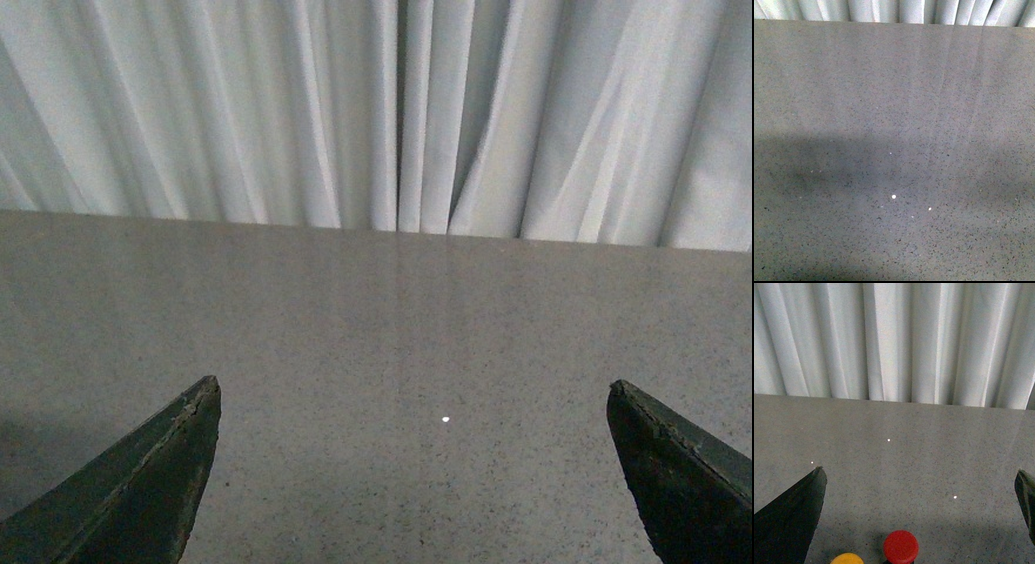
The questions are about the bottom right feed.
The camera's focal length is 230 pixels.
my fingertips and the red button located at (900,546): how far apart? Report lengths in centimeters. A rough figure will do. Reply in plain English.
Measured at the fingertips, my distance to the red button located at (900,546) is 18 centimetres.
